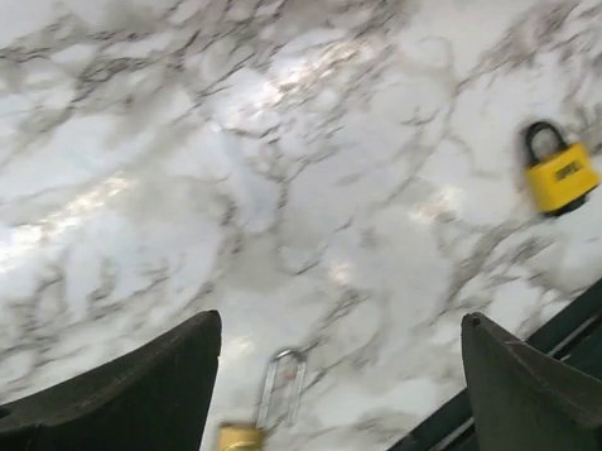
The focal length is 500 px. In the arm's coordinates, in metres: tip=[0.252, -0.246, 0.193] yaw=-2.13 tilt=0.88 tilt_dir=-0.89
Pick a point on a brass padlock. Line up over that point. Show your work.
Brass padlock: at (241, 444)
Spot straight below the gripper: (249, 276)
Offset right in the picture: about -0.007 m
Offset up in the picture: about -0.105 m
Picture right, in the arm's axes = (cos(yaw), sin(yaw)) = (cos(-2.13), sin(-2.13)) = (-0.531, -0.848)
Picture up, in the arm's axes = (-sin(yaw), cos(yaw)) = (0.848, -0.531)
Move = offset right * picture right + offset up * picture up = -0.007 * (-0.531, -0.848) + (-0.105) * (0.848, -0.531) = (-0.085, 0.062) m
New position = tip + move = (0.252, -0.246) + (-0.085, 0.062) = (0.167, -0.184) m
Distance to move = sqrt((-0.085)^2 + 0.062^2) = 0.105 m
Lined up already (within 0.02 m)? 0.105 >= 0.02, so no
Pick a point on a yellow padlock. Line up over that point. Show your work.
Yellow padlock: at (562, 178)
Spot straight below the gripper: (249, 276)
Offset right in the picture: about 0.221 m
Offset up in the picture: about 0.067 m
Picture right, in the arm's axes = (cos(yaw), sin(yaw)) = (cos(-2.13), sin(-2.13)) = (-0.531, -0.848)
Picture up, in the arm's axes = (-sin(yaw), cos(yaw)) = (0.848, -0.531)
Move = offset right * picture right + offset up * picture up = 0.221 * (-0.531, -0.848) + 0.067 * (0.848, -0.531) = (-0.061, -0.223) m
New position = tip + move = (0.252, -0.246) + (-0.061, -0.223) = (0.191, -0.469) m
Distance to move = sqrt((-0.061)^2 + (-0.223)^2) = 0.231 m
Lined up already (within 0.02 m)? 0.231 >= 0.02, so no
